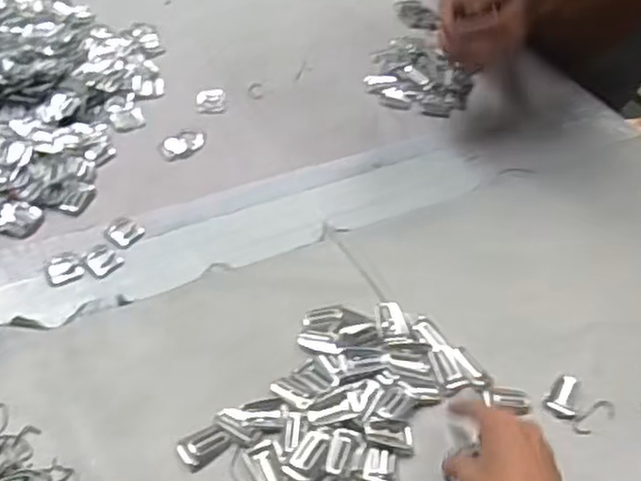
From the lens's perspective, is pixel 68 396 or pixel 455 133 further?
pixel 455 133

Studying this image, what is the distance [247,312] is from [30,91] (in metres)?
0.37

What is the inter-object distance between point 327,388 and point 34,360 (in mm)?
251

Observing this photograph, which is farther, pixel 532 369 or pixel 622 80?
pixel 622 80

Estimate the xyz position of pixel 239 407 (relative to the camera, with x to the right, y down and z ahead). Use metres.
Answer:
(-0.067, 0.138, 0.566)

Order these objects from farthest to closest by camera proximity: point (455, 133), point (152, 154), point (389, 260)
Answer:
point (455, 133) → point (152, 154) → point (389, 260)

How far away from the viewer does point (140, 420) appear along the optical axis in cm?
55.3

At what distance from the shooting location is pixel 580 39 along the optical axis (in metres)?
0.87

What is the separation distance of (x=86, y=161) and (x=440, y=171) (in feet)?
1.32

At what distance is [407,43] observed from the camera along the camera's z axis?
3.169 ft

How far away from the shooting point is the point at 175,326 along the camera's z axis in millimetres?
620

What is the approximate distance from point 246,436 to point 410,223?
1.011 feet

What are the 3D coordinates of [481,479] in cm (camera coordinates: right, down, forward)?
(10.9, 16.1, 46.4)

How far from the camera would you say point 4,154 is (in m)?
0.71

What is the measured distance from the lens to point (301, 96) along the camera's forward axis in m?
0.86

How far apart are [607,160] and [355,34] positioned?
0.38 metres

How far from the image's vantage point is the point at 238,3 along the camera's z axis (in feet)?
3.33

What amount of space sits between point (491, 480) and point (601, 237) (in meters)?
0.39

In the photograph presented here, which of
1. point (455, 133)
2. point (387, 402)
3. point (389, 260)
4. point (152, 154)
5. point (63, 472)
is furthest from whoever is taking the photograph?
point (455, 133)

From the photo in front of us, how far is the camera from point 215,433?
1.801 ft

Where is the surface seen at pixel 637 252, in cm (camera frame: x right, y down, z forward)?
(34.0, 1.2, 74.1)

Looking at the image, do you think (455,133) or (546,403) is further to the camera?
(455,133)

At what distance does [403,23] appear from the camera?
101.6 cm
